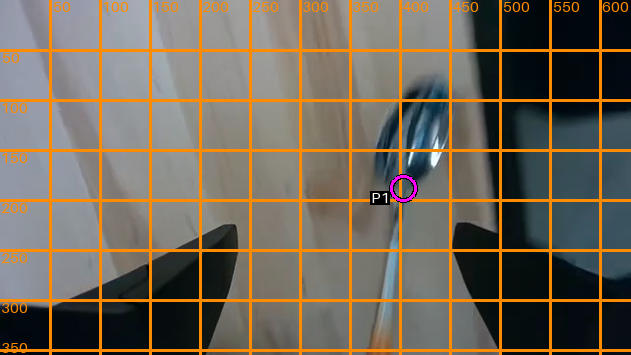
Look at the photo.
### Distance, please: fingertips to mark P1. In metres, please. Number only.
0.063

